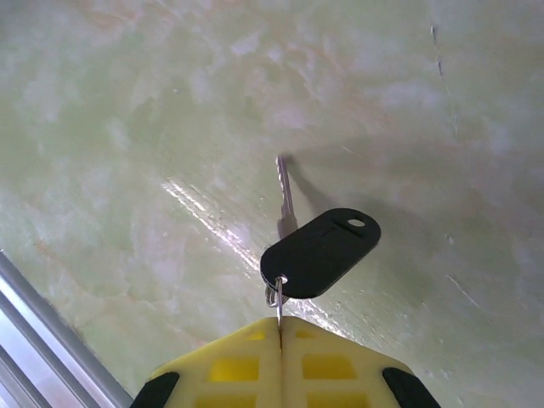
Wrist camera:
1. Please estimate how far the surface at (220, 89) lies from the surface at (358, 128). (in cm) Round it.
6 cm
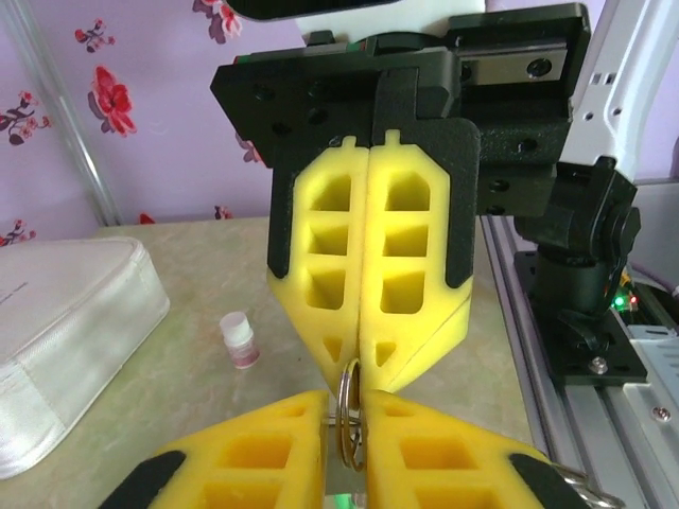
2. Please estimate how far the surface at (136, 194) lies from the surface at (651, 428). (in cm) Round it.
86 cm
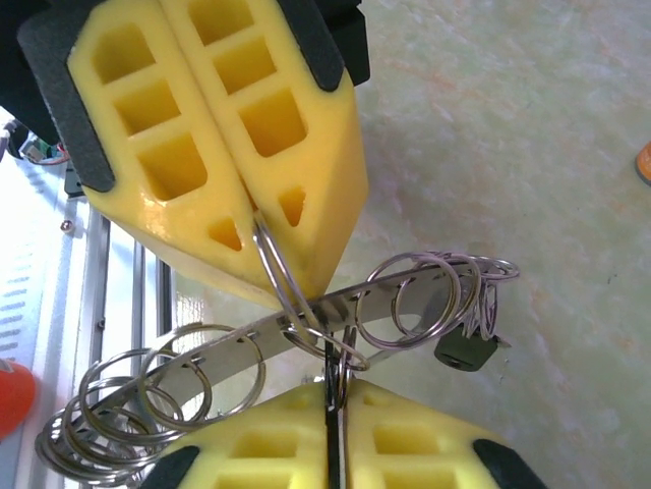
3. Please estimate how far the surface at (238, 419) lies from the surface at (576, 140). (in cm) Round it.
41 cm
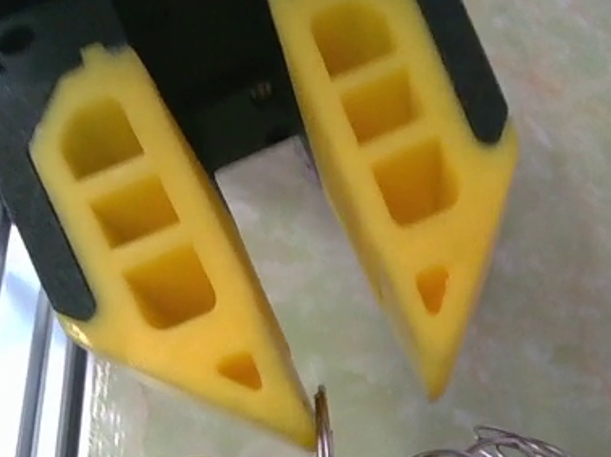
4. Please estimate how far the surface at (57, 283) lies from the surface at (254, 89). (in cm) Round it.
7 cm
